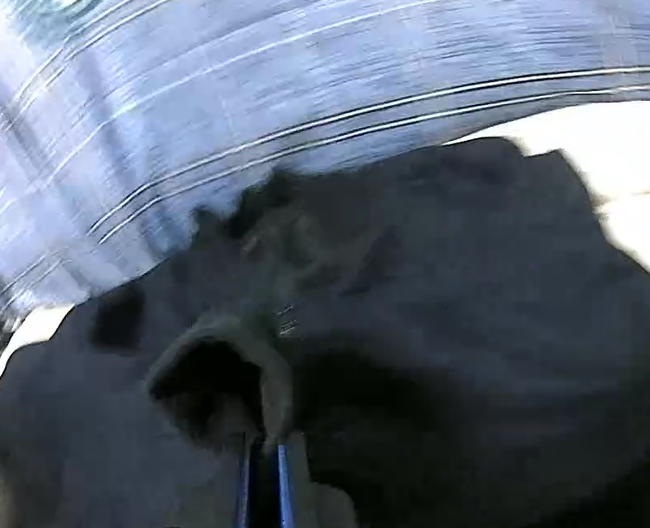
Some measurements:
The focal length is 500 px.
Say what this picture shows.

A gripper is close to a crumpled piece of black fabric, with blue fabric marked by dark and pale lines behind it.

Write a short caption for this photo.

A gripper reaches toward rumpled black cloth beside blue lined fabric.

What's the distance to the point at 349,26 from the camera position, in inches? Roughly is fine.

14 in

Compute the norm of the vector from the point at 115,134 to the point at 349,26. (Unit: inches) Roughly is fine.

9 in

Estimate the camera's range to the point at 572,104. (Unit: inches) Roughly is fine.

14 in

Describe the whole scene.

Dark, wrinkled fabric fills most of the view, with a raised fold just in front of the gripper at the bottom edge. Light blue fabric with curving dark and white lines stretches across the top. Bright white patches show at the left and right sides.

